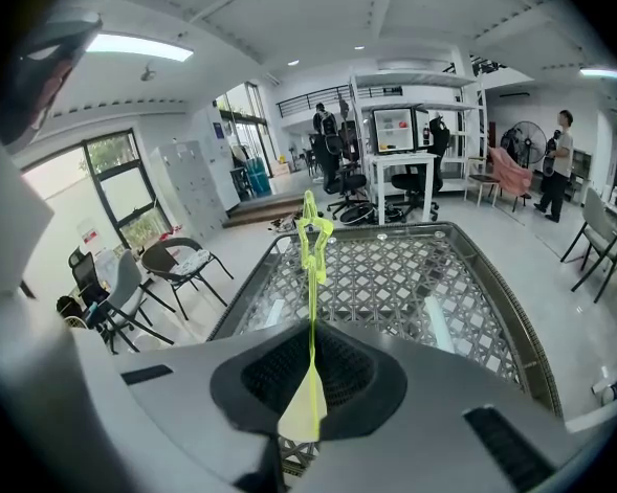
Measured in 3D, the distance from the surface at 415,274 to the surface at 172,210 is 325.5 centimetres.
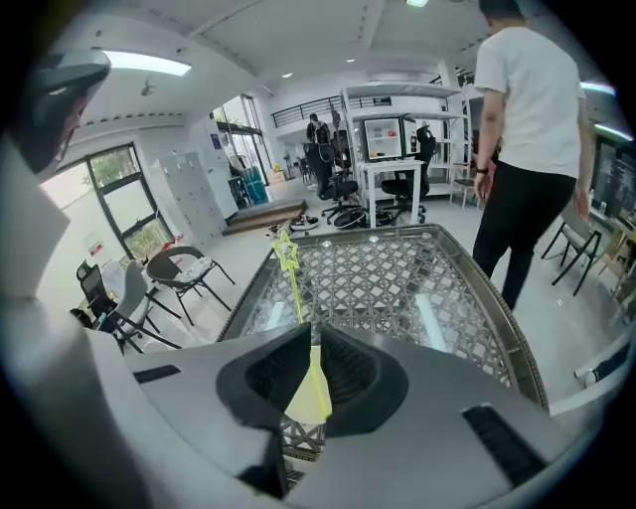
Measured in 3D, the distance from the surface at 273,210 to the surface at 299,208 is 53.8 centimetres.
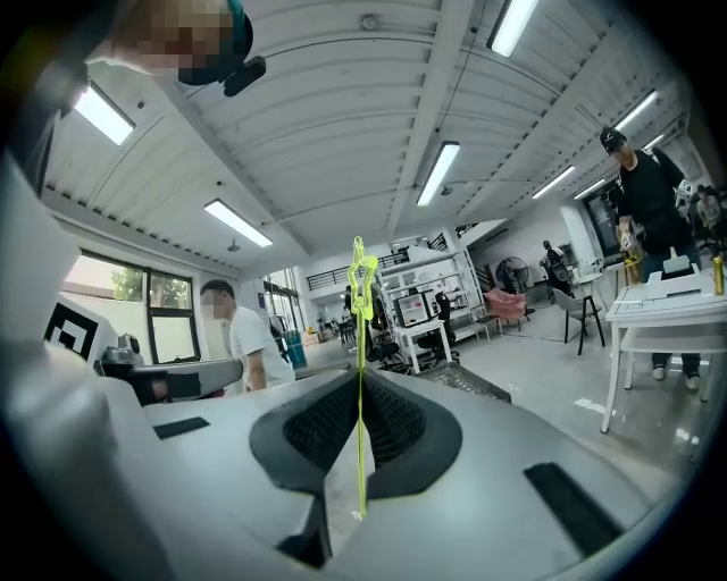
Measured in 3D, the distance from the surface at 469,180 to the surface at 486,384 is 299.8 centimetres.
